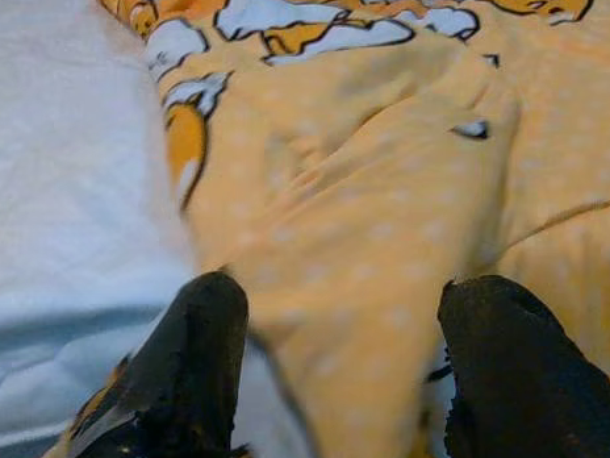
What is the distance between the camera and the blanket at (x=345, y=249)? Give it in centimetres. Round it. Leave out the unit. 28
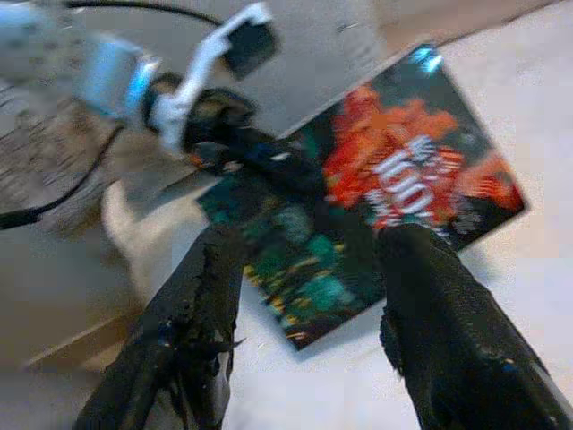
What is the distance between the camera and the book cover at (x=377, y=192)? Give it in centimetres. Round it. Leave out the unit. 27
